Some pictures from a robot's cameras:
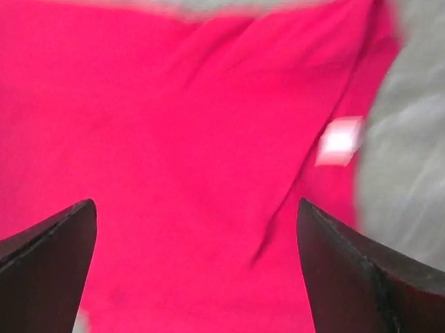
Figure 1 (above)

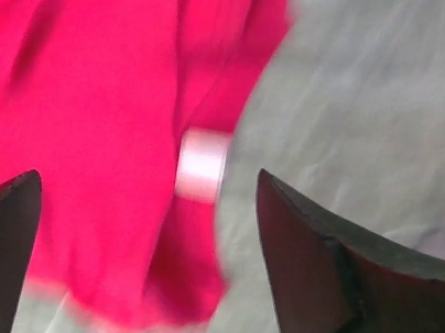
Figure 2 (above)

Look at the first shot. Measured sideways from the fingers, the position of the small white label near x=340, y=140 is 11.3 centimetres right.
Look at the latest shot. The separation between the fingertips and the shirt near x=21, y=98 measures 13.4 centimetres.
